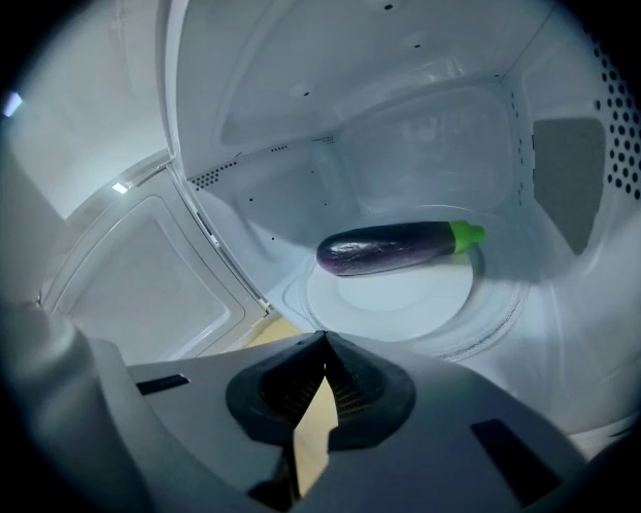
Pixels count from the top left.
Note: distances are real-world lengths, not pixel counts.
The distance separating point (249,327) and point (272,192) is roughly 199 mm.
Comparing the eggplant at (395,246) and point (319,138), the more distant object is point (319,138).
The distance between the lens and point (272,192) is 204 mm.
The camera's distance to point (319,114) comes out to 170 mm.
